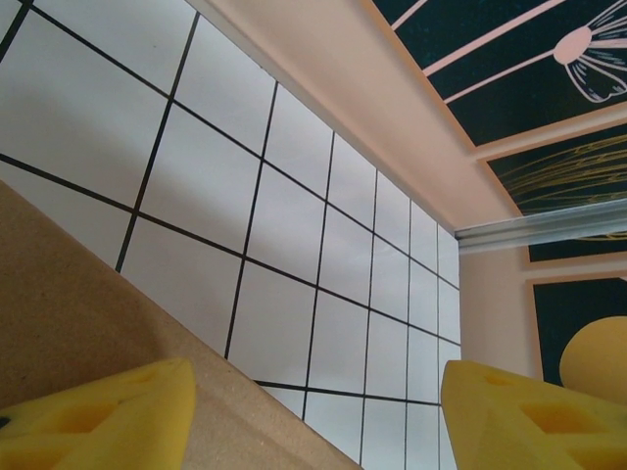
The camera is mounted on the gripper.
Which one is deeper in the image, the spot at pixel (564, 298) or the spot at pixel (220, 71)? Format: JSON
Answer:
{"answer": "spot at pixel (564, 298)"}
How far apart are the spot at pixel (25, 383) and the spot at pixel (588, 159) in real space, point to point (cm)? No need to be exact. Format: JSON
Answer:
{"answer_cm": 66}
How much more depth does the spot at pixel (210, 169) have than the spot at pixel (51, 295) (cm)? No need to be exact. Format: JSON
Answer:
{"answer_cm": 24}
